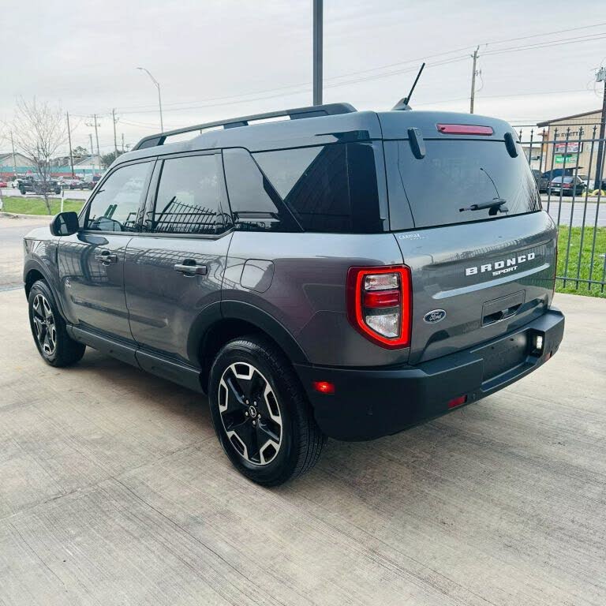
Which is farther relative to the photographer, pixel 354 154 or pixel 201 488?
pixel 201 488

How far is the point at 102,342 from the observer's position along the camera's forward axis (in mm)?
4273

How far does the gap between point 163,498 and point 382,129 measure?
2.15 meters

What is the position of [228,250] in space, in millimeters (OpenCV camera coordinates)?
(-395, -278, 3016)

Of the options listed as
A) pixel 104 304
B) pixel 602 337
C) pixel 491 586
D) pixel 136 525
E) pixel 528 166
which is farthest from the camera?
pixel 602 337

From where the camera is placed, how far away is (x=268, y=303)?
2748 mm

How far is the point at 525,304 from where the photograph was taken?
3.11 m

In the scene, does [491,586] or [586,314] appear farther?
[586,314]

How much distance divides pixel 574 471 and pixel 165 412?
2685 millimetres

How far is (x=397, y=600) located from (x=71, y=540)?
4.96 feet

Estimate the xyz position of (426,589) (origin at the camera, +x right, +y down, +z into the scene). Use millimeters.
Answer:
(495, 1146, 2279)

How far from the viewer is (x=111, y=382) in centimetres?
477

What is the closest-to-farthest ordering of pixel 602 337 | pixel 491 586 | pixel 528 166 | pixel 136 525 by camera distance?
pixel 491 586 → pixel 136 525 → pixel 528 166 → pixel 602 337

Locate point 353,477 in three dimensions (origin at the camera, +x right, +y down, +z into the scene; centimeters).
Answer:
(28, 97, 315)

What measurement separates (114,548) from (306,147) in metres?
2.06

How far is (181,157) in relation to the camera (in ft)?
11.6

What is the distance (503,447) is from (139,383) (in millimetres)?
2889

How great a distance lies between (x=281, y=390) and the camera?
9.13 feet

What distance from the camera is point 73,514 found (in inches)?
113

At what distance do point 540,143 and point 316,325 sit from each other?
518 cm

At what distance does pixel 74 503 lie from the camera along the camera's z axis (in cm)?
296

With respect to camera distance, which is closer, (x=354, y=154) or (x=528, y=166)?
(x=354, y=154)

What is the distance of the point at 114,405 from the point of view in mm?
4270
